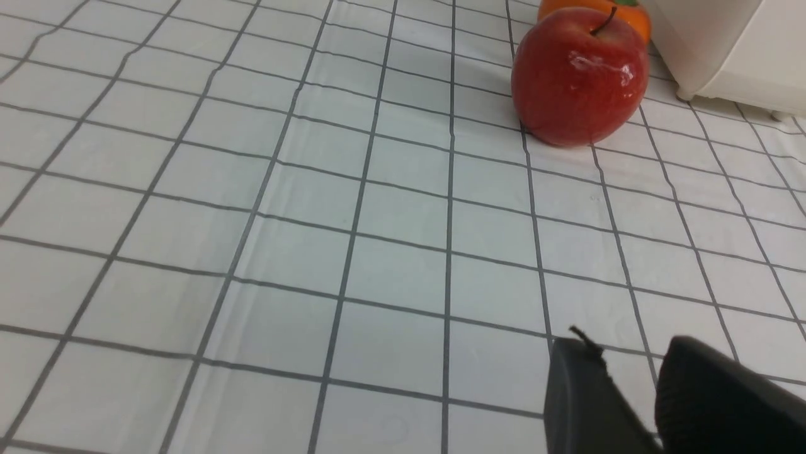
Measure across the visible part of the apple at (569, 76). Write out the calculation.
Physical size ≈ 7.8 cm
Endpoints: (513, 62), (643, 95)
Size in the image = √((643 - 513)² + (95 - 62)²) = 134 px
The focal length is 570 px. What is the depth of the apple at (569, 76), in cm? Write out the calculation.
Distance = focal length · physical size / size in the image = 570 · 7.8 / 134 = 33.2 cm
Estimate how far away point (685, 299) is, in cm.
29.2
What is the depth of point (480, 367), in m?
0.237
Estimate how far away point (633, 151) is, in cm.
38.0
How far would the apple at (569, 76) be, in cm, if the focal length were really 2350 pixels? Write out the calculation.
Distance = focal length · physical size / size in the image = 2350 · 7.8 / 134 = 136.8 cm
